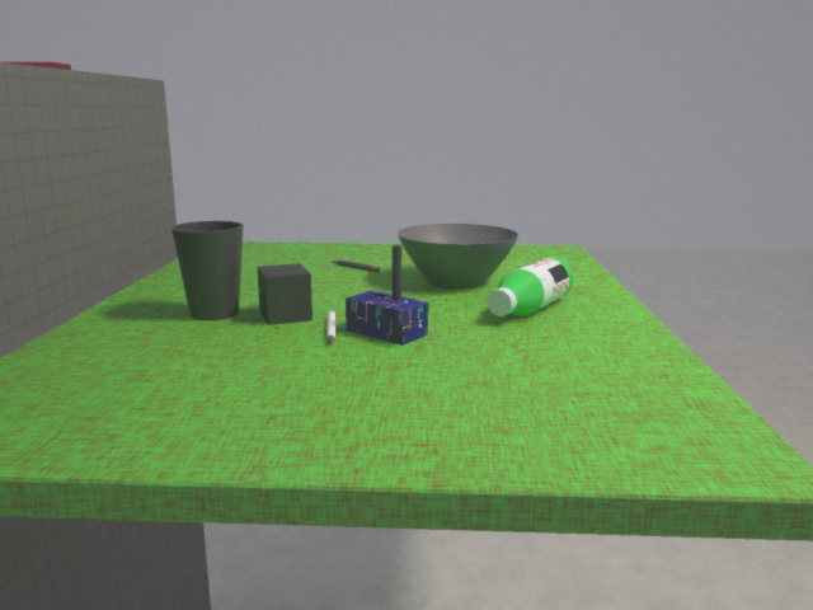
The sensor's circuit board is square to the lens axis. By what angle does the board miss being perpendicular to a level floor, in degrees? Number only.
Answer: 16
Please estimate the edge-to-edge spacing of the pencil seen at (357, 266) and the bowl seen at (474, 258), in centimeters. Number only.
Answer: 6.6
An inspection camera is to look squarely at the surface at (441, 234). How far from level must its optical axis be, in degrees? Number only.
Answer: 28
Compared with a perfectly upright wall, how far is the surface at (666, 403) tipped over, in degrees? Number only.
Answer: 90
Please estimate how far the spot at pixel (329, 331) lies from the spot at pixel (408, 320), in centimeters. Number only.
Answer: 8.6
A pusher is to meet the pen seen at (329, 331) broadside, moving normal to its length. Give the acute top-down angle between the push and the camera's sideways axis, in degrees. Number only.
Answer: 6
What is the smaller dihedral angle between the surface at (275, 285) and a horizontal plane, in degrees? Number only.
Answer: 90
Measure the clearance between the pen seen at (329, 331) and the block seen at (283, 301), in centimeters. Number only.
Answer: 1.7
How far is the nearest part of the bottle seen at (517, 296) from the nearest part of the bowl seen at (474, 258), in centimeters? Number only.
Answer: 4.5
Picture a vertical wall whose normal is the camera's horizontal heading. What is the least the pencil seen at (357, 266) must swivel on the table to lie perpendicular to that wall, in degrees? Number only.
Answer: 53
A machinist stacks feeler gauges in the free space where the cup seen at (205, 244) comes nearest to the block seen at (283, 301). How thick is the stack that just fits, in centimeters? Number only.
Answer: 1.8
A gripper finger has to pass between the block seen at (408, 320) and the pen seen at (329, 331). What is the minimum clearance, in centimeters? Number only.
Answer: 1.2
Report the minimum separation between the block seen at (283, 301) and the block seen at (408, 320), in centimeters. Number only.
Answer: 5.6
